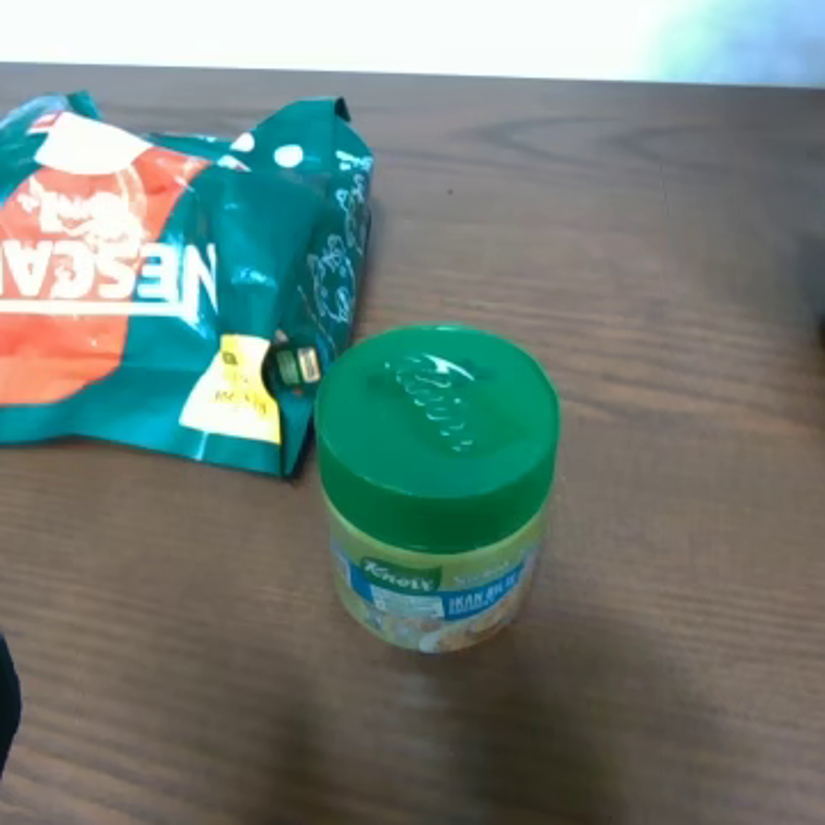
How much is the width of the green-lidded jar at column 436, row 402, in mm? Maybe 59 mm.
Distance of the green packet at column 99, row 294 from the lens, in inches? About 11.5 in.
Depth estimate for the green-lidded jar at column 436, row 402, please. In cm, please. Approximately 19.9 cm.
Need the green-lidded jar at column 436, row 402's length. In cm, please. 9.9 cm, roughly.
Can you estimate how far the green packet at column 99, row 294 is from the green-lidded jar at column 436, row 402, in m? Straight line: 0.160 m.
